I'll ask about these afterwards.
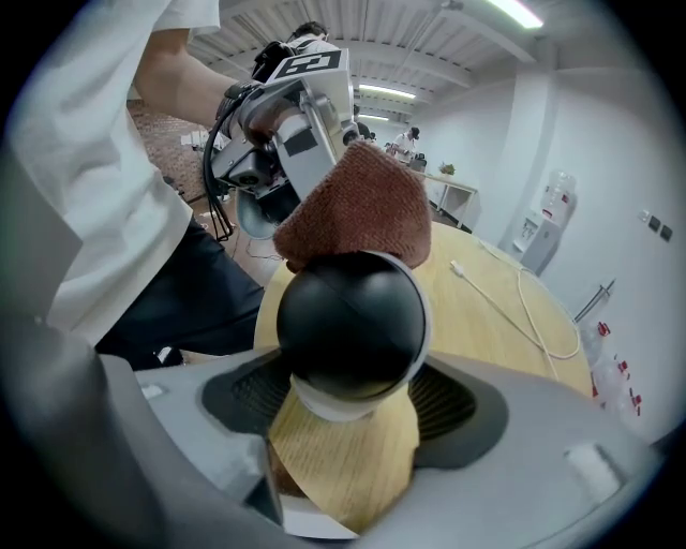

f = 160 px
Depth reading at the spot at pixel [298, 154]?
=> I'd estimate 0.08 meters.
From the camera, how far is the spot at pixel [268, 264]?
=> About 1.39 meters from the camera.
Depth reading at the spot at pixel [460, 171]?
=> I'd say 2.06 meters.
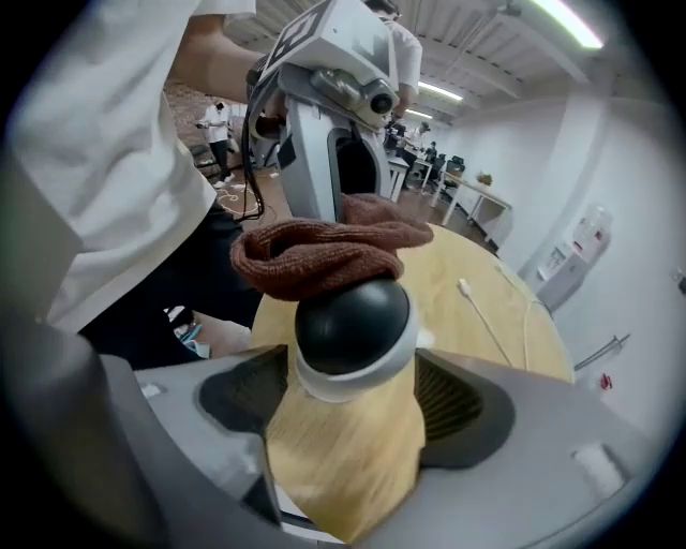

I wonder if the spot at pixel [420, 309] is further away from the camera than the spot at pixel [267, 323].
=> Yes.
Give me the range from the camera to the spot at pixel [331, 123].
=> Its depth is about 0.10 meters.
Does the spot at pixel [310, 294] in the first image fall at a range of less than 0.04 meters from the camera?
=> No.
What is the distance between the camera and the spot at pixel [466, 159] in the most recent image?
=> Around 2.55 meters.
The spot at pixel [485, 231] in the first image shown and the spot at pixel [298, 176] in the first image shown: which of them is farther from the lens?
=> The spot at pixel [485, 231] in the first image shown is more distant.
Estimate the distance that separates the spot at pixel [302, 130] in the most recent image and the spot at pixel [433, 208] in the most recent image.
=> Close to 3.25 meters.
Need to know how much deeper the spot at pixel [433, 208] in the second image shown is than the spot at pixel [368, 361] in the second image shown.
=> It's 2.63 meters farther away.
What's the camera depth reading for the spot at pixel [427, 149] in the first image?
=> Estimated at 2.92 meters.
